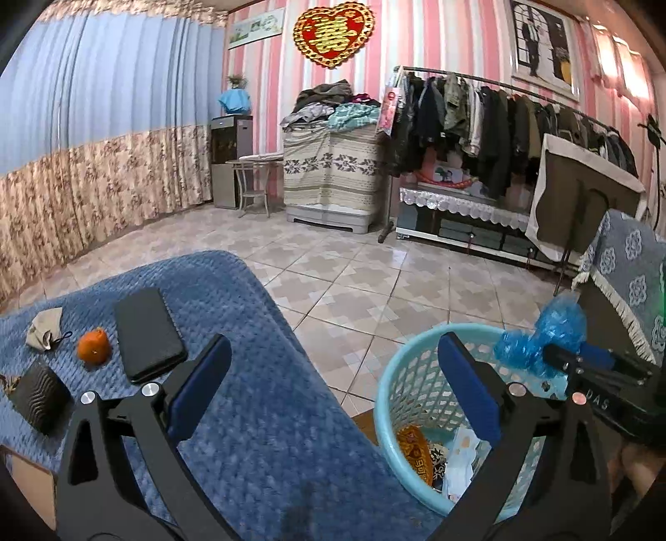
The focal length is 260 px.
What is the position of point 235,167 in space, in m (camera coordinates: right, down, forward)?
(-0.998, -0.996, 2.360)

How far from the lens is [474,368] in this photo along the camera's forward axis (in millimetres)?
76

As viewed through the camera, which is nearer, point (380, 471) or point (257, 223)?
point (380, 471)

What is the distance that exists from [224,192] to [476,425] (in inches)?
114.34

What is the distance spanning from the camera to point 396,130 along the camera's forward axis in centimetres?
151.7

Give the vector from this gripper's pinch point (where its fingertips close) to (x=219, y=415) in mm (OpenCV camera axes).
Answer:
(-96, 93, 45)

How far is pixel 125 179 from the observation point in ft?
5.680

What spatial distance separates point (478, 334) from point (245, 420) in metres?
0.285

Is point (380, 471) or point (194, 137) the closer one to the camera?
point (380, 471)

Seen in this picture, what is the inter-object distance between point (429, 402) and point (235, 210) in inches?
102.53

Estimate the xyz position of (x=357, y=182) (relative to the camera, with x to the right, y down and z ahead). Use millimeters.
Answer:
(177, -612, 1824)

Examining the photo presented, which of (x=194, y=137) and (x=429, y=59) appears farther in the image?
(x=194, y=137)

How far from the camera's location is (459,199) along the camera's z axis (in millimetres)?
1676

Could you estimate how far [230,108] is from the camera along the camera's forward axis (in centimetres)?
217.2

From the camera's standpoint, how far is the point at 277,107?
2.259 meters

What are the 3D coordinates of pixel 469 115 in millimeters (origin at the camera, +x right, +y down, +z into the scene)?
(892, -979, 1300)

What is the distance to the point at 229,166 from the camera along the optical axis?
2.397 metres

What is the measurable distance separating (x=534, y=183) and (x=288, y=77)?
8.121ft

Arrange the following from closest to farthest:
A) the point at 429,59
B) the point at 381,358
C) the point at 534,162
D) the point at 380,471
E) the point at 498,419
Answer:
the point at 498,419 → the point at 380,471 → the point at 381,358 → the point at 534,162 → the point at 429,59

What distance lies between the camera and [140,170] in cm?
183.9

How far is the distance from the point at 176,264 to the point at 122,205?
7.562ft

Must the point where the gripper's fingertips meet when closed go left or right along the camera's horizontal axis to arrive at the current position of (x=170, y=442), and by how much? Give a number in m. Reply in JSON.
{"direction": "left", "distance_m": 0.041}

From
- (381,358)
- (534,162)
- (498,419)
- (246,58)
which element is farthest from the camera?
(246,58)

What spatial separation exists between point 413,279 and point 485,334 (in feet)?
3.790

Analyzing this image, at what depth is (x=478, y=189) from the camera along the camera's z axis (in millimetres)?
1823

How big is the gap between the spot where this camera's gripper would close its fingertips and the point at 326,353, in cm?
81.8

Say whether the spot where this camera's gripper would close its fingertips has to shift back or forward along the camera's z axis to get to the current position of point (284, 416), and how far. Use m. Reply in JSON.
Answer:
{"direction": "forward", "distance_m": 0.057}
